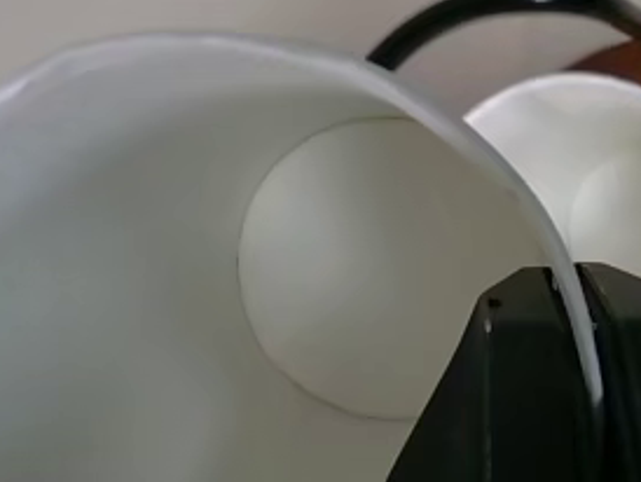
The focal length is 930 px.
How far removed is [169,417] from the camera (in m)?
0.139

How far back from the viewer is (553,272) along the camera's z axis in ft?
0.257

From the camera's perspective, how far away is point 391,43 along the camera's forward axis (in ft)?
0.540

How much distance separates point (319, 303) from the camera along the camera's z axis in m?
0.157

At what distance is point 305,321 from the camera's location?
0.159 meters

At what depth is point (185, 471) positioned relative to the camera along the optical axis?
0.439 feet

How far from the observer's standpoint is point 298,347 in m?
0.160
